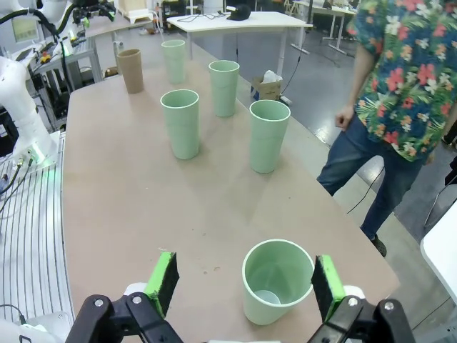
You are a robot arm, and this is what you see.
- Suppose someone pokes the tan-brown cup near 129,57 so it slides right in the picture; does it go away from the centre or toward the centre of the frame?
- toward the centre
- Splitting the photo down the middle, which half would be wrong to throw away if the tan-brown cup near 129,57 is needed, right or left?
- left
